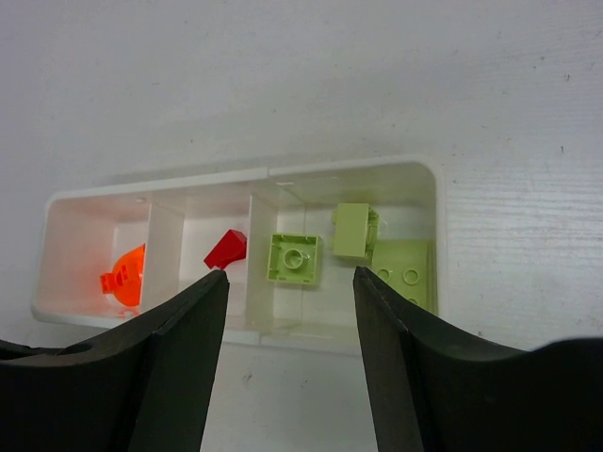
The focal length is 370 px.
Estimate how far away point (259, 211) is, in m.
0.247
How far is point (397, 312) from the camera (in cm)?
9.7
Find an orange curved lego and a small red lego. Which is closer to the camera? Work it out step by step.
Orange curved lego: at (122, 282), depth ≈ 30.5 cm
Small red lego: at (231, 249), depth ≈ 26.5 cm
Compare the depths: 26.5 < 30.5
Answer: small red lego
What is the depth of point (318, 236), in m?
0.238
